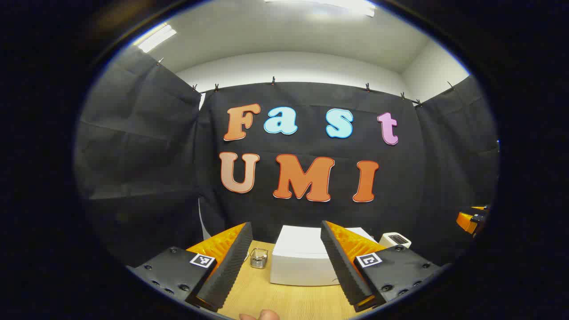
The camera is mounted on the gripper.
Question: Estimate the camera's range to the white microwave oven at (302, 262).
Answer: around 35.1 cm

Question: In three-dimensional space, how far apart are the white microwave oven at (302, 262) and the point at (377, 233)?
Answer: around 77.5 cm

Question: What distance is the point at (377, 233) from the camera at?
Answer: around 76.1 cm

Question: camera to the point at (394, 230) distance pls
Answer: around 73.3 cm

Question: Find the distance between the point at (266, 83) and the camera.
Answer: around 100.0 cm

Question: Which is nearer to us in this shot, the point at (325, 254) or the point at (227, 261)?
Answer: the point at (227, 261)

